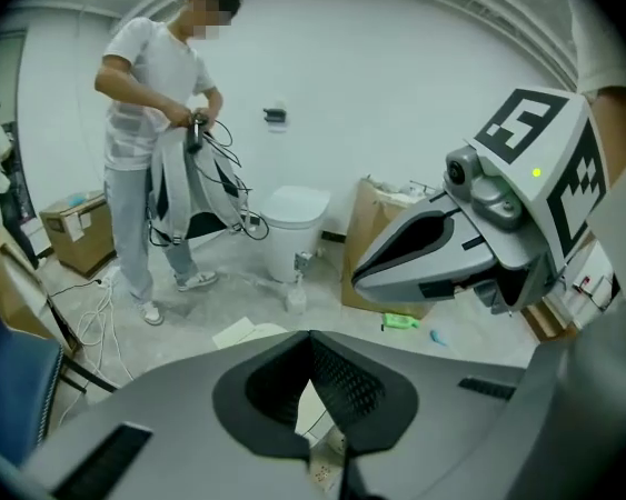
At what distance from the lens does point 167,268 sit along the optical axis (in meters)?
1.030

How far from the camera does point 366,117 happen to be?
1180 mm

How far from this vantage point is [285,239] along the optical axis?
0.894 meters

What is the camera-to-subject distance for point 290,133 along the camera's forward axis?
1346 millimetres

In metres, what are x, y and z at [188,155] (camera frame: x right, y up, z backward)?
(-0.417, 0.321, -0.444)

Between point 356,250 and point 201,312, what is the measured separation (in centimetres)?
97.2

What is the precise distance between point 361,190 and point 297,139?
75.4 centimetres

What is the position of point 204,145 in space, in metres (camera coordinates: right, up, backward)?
(-0.375, 0.364, -0.465)

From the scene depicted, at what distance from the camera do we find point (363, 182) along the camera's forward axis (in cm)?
131.4

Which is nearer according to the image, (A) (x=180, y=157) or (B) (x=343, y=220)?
(A) (x=180, y=157)

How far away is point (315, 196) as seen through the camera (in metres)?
1.274

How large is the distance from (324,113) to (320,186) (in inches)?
25.70

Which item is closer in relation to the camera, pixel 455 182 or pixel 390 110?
pixel 455 182

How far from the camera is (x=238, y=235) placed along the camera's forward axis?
62.90 inches

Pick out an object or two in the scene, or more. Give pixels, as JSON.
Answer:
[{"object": "person", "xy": [159, 133]}, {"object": "pale bin", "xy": [311, 403]}]

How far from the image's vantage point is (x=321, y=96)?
3.735ft

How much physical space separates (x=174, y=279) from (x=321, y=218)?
3.620 ft

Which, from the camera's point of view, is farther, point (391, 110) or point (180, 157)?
point (391, 110)
